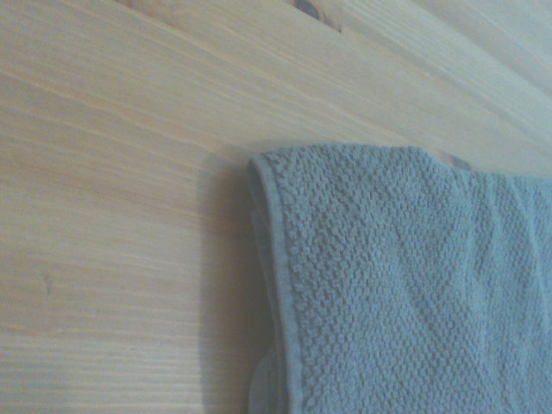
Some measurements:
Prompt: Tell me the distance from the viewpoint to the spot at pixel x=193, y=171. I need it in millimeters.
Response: 231

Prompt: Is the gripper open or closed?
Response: Can't tell; no gripper is visible.

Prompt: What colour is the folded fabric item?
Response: The folded fabric is a greyish blue.

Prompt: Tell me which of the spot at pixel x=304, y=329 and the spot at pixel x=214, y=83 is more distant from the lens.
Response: spot at pixel x=214, y=83

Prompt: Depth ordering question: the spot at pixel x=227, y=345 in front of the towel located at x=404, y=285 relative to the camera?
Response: Yes.

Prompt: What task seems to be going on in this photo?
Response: It looks like a cloth item is being handled or folded on a wooden surface, though the exact task isn't clear.

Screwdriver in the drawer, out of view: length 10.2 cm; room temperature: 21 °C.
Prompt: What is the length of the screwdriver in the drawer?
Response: The screwdriver in the drawer is 10.2 cm long.

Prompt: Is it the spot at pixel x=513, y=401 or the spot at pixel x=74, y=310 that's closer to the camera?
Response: spot at pixel x=74, y=310

